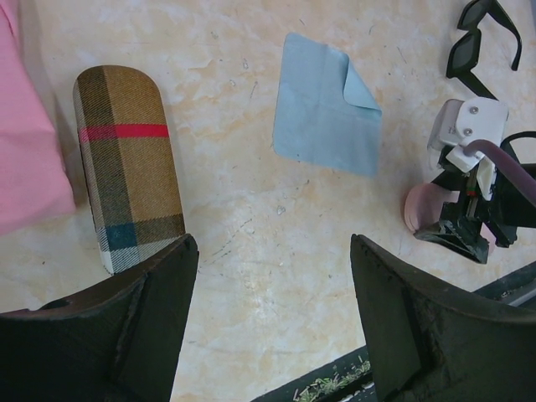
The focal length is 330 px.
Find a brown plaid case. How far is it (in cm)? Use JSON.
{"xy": [126, 167], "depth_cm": 22.6}
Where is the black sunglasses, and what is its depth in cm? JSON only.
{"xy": [463, 52], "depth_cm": 44.5}
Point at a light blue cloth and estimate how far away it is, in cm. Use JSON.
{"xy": [322, 113], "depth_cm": 35.5}
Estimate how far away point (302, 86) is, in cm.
34.6
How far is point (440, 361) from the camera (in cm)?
6.9
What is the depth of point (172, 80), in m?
0.28
